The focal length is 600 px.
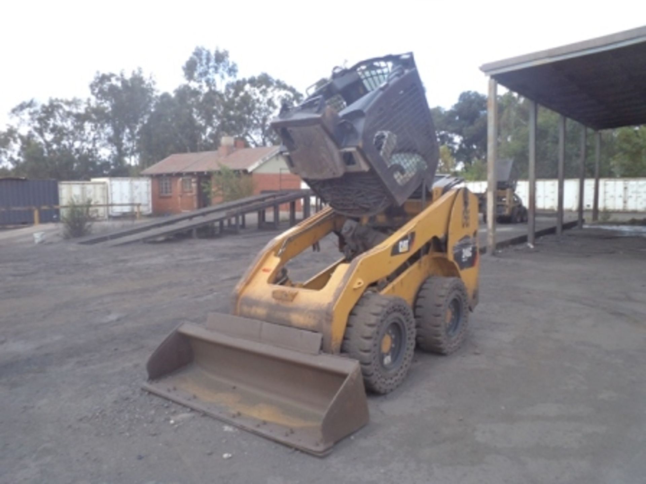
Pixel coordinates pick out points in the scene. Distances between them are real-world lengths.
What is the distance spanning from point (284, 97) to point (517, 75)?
4372cm

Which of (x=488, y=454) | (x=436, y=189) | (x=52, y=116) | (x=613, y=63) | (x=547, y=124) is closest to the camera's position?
(x=488, y=454)

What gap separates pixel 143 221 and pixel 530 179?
65.8ft

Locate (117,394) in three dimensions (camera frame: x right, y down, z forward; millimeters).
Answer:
(-1829, 1357, 5348)

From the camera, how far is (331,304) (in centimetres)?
495

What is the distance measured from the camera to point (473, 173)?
40.8 metres

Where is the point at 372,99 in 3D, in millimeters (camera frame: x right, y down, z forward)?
(461, -1312, 5551)

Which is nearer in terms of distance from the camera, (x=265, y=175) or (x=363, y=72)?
(x=363, y=72)

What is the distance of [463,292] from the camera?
258 inches

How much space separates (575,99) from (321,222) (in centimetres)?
1432

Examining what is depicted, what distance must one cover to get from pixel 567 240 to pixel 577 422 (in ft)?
48.1

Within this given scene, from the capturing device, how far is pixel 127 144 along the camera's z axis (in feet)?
178

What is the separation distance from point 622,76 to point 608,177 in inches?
944

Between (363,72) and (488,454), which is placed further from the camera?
(363,72)

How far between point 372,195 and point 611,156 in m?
34.0

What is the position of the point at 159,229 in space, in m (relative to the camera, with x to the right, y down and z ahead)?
(-5.22, -0.41, 19.25)

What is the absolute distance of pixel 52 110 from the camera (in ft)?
168

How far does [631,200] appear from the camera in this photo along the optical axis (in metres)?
33.1

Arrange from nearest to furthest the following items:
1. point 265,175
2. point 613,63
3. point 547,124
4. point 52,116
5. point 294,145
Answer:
point 294,145 < point 613,63 < point 265,175 < point 547,124 < point 52,116

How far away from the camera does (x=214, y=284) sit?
35.4ft

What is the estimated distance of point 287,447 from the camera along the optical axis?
4277 mm

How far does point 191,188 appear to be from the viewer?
35906 millimetres

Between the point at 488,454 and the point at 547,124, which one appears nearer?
the point at 488,454
